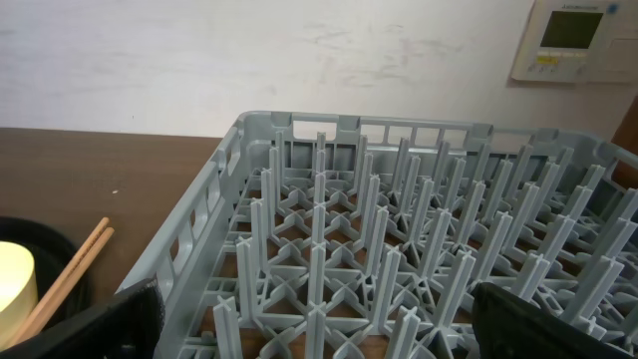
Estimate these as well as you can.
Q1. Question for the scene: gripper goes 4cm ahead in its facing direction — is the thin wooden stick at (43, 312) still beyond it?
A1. Yes

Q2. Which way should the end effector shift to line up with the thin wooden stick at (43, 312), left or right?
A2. Left

